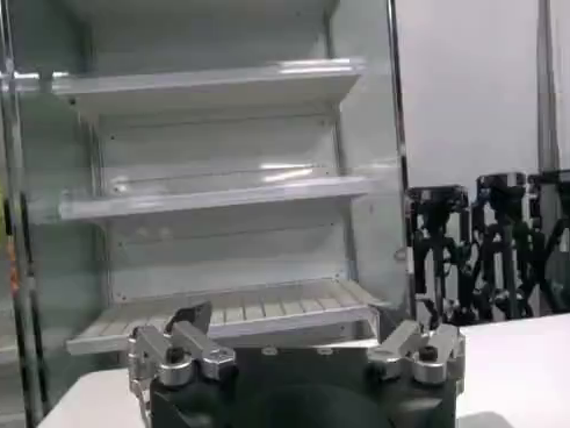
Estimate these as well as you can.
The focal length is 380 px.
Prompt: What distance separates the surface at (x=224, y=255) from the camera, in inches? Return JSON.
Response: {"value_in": 55.8}

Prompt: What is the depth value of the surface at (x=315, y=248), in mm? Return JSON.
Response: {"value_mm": 1463}

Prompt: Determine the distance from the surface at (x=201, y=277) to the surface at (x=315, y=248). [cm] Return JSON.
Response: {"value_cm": 44.0}

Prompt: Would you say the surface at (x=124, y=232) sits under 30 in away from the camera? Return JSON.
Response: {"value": false}

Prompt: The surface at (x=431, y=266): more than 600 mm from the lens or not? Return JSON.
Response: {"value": true}

